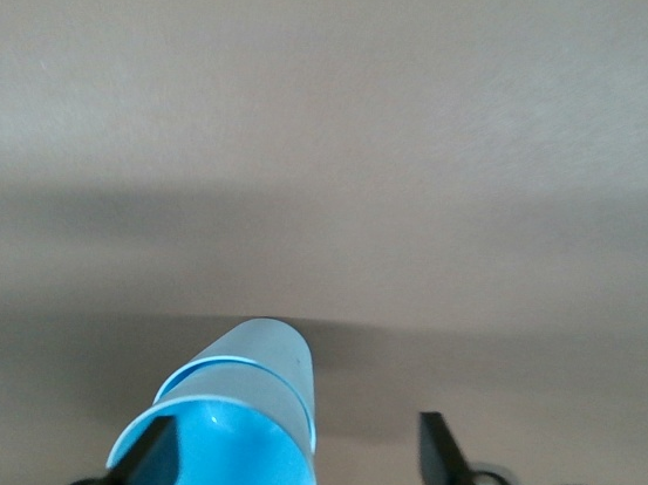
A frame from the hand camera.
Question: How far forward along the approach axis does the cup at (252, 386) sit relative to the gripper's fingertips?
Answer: 7 millimetres

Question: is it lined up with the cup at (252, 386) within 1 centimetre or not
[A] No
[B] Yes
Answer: [A] No

